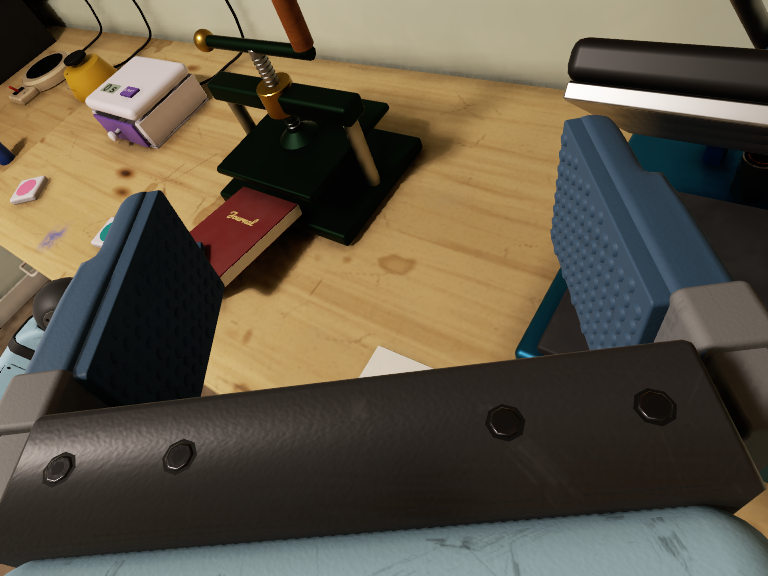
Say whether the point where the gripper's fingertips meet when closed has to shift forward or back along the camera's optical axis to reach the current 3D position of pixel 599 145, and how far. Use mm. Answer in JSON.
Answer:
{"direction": "back", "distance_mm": 29}

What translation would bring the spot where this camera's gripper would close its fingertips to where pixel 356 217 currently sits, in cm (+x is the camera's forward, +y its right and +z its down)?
(53.5, -3.3, -7.5)

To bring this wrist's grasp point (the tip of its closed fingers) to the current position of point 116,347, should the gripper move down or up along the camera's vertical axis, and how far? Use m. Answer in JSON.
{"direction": "down", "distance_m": 0.031}

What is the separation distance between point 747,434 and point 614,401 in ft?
0.06

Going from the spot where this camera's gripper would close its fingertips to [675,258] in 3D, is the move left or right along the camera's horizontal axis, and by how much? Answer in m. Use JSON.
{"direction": "right", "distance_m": 0.051}

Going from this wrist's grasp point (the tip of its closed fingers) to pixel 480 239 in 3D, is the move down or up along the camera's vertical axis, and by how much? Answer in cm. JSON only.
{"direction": "up", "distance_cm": 4.1}

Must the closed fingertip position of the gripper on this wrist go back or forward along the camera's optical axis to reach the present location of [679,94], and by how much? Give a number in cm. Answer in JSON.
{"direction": "forward", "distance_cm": 13.1}

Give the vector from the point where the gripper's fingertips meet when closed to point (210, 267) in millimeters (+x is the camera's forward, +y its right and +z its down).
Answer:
(10, -45, 13)

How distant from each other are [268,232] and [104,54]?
101.3cm

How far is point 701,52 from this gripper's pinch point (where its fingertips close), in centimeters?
22.5

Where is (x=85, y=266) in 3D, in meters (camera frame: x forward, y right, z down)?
(0.107, -0.064, -0.005)

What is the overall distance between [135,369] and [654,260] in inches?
3.91

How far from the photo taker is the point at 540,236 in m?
0.59

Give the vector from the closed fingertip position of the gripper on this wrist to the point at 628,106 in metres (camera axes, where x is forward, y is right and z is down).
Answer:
(0.145, 0.139, -0.081)

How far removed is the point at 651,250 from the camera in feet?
0.27

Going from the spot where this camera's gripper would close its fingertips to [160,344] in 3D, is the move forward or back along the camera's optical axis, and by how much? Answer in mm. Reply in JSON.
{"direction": "back", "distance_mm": 18}

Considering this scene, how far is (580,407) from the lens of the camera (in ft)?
0.20

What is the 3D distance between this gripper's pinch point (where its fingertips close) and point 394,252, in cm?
51.2

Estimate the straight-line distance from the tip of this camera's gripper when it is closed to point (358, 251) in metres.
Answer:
0.53

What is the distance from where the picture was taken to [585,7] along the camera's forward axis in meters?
0.62
